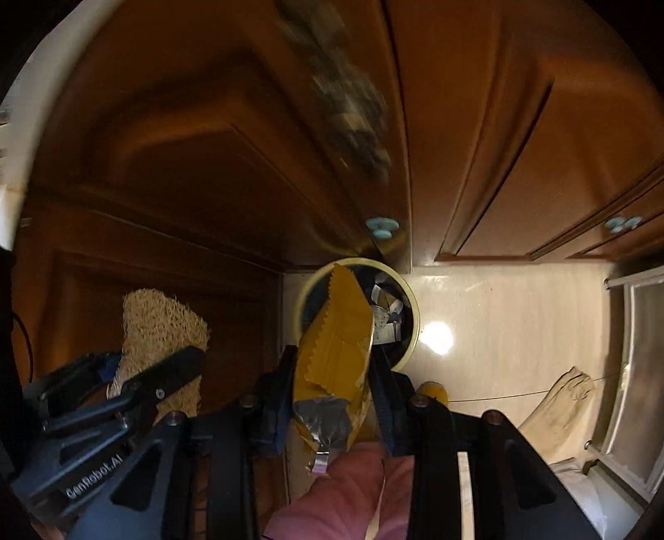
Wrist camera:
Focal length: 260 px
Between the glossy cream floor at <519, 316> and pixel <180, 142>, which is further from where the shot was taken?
glossy cream floor at <519, 316>
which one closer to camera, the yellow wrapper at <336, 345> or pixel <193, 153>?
yellow wrapper at <336, 345>
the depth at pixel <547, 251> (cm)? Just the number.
39.4
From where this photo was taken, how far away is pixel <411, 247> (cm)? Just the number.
42.0
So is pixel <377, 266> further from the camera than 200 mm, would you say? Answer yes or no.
yes
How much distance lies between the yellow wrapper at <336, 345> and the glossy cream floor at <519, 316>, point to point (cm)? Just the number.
69.3
